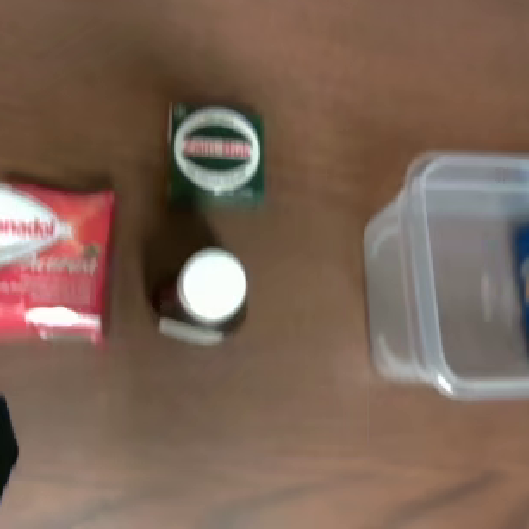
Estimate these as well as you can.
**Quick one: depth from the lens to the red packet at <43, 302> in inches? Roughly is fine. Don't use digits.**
twelve inches

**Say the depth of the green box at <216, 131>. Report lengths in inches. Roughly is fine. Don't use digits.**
fifteen inches

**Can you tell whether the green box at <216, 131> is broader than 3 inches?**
nope

